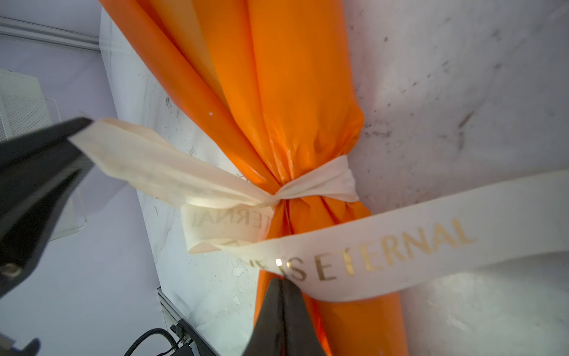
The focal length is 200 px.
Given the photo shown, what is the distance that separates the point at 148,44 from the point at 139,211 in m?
0.68

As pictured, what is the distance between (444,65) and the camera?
0.270 ft

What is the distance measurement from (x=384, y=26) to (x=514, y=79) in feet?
0.17

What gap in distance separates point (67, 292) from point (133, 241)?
168 mm

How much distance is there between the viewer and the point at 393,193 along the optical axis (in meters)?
0.11

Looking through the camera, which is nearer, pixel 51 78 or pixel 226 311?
pixel 226 311

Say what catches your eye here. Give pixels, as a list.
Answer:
- ribbon (400, 246)

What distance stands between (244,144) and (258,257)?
5.1 centimetres

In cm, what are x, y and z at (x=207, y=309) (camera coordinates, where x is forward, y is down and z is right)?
(34.4, 22.1, -12.6)

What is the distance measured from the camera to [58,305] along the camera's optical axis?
1.648 feet

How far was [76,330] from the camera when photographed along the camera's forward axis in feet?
1.71

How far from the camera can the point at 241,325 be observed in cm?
26.7

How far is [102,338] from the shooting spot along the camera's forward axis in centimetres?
55.4

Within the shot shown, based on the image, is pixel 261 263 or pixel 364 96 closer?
pixel 261 263

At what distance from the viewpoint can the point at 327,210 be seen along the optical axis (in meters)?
0.10

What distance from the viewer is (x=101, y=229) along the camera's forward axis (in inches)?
22.52

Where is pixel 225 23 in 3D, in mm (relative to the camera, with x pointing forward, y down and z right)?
(89, -62, -24)

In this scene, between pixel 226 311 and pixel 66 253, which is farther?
pixel 66 253
